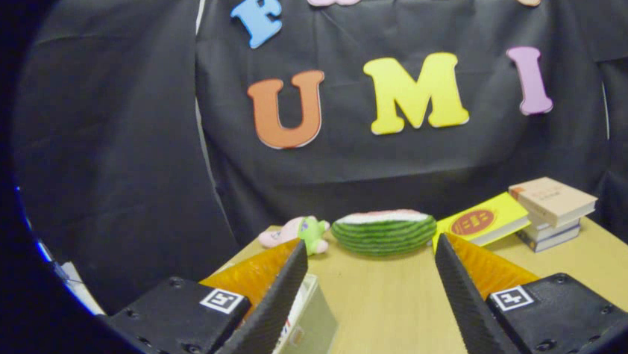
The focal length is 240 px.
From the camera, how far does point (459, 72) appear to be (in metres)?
0.64

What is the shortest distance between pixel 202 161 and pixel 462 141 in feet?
3.47

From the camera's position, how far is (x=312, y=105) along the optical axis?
82.2 centimetres

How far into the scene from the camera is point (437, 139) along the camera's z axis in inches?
28.71

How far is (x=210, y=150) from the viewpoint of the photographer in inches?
39.76

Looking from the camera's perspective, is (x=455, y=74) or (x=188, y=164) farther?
(x=188, y=164)

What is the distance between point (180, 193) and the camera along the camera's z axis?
896mm

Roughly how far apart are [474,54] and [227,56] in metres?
1.01

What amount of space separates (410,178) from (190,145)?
904 millimetres

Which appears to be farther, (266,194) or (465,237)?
(266,194)

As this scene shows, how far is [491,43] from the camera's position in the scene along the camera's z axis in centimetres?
54.7

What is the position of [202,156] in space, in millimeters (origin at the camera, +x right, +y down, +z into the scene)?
(-513, -85, 1005)

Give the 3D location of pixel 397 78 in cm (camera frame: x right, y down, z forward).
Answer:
(27.2, -37.9, 71.3)

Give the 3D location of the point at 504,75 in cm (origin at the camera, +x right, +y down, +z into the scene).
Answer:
(65.3, -39.6, 56.6)

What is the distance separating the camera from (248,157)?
94.6cm

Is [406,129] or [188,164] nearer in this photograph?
[406,129]

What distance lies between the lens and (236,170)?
39.52 inches

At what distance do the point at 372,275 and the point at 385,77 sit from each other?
0.71 m

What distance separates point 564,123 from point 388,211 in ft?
2.66

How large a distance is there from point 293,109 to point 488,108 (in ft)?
2.31

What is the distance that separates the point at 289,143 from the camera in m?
0.88
